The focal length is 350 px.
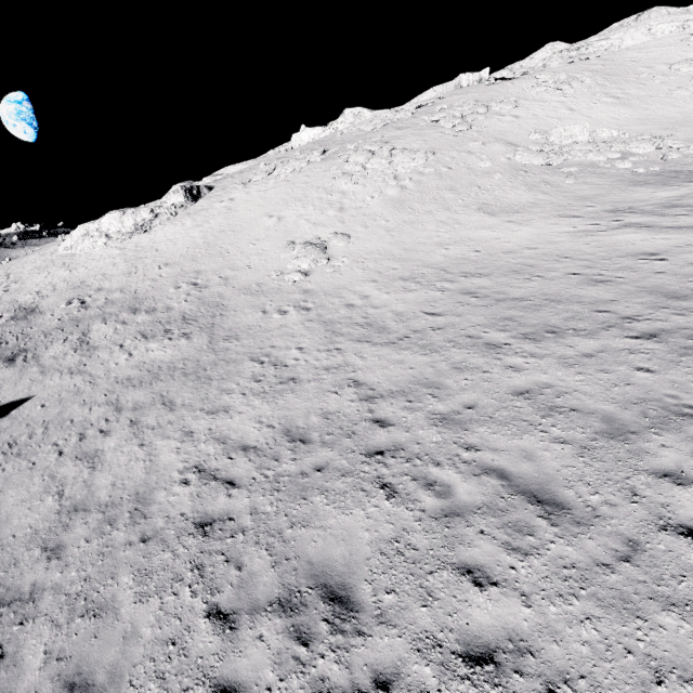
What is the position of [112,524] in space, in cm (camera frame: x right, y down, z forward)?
(-563, 428, 833)

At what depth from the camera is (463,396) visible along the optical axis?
9.38 metres

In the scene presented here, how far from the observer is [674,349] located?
9008mm

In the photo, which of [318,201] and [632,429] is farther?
[318,201]

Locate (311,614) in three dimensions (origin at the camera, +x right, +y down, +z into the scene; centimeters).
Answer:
(-58, 445, 575)

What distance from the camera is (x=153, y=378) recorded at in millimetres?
13945

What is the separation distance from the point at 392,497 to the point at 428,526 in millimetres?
948

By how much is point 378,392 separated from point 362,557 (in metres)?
4.77

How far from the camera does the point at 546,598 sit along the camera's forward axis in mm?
5234

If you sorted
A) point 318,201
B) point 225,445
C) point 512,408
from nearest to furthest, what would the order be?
1. point 512,408
2. point 225,445
3. point 318,201

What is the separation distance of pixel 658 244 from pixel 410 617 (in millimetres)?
16476

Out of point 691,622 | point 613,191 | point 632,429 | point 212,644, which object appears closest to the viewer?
point 691,622

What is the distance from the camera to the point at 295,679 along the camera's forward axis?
5078mm

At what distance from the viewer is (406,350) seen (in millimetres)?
11883

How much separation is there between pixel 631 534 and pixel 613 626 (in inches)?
61.6

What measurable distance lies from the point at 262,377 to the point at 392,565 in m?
7.87

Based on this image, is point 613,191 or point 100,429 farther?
point 613,191

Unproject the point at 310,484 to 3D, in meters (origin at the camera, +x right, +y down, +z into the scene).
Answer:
(-0.84, 3.21, 8.05)

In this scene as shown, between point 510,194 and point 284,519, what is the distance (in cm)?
2210

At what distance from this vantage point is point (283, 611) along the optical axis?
19.3 ft

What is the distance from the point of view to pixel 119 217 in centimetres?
3055

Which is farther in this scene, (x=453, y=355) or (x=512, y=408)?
(x=453, y=355)

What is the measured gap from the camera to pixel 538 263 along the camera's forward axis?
14906 millimetres
